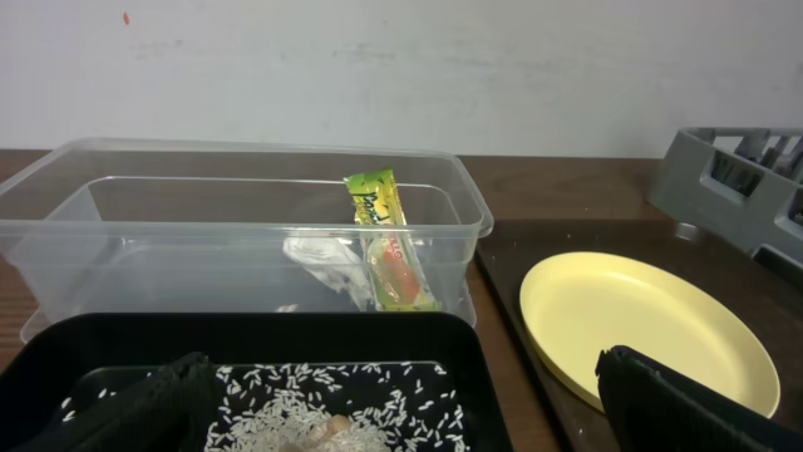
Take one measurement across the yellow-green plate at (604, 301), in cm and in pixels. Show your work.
True span ≈ 17.3 cm
Opposite edges: (528, 328), (754, 337)
Span in the image = √((754 - 528)² + (337 - 328)²) = 226 px
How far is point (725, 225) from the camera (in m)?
0.46
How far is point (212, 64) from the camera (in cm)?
51.1
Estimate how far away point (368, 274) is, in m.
0.28
